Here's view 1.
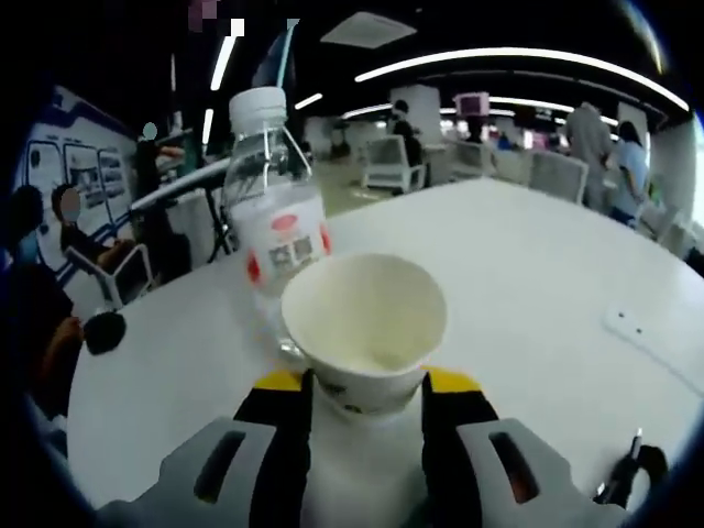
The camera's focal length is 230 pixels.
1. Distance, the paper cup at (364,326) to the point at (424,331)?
Roughly 37 mm.
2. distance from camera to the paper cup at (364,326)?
Roughly 126 mm from the viewpoint.
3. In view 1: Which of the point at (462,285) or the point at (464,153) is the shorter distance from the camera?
The point at (462,285) is the nearer one.
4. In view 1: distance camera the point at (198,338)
I'd say 181 mm.
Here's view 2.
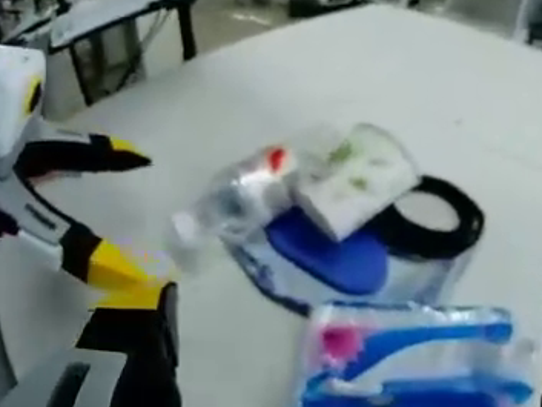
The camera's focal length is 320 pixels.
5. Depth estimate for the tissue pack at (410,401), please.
The camera is 152 mm from the tissue pack at (410,401).
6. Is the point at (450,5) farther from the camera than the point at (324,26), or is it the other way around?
The point at (450,5) is the farther one.
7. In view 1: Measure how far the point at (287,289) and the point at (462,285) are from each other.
Roughly 184 mm.
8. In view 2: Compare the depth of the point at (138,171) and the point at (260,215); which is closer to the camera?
The point at (260,215) sits closer.
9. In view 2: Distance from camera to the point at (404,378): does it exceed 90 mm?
yes
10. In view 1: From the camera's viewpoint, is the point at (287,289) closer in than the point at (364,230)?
yes
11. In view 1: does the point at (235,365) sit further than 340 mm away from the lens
no
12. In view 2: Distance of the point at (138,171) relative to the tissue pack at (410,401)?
About 359 mm apart.
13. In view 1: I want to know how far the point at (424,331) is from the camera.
Close to 101 mm.
